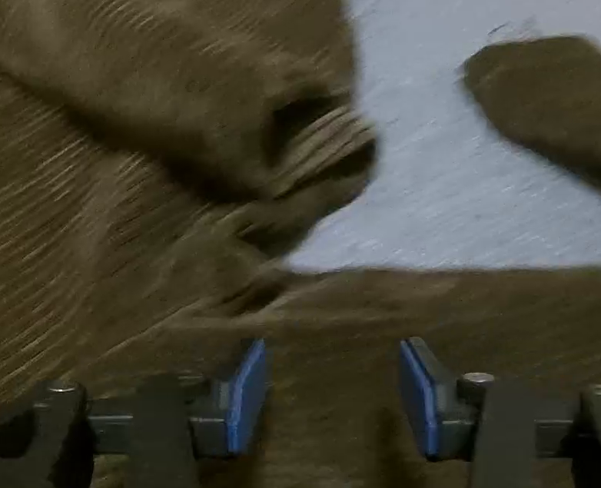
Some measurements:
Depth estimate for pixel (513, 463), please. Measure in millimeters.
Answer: 75 millimeters.
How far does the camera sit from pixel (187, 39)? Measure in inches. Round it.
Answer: 9 inches.
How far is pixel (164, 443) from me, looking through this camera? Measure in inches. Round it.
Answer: 3 inches.
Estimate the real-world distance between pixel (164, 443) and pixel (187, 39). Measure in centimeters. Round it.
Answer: 18 centimeters.
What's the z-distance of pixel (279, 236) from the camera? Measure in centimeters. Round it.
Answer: 25 centimeters.
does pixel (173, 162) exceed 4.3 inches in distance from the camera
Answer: Yes.
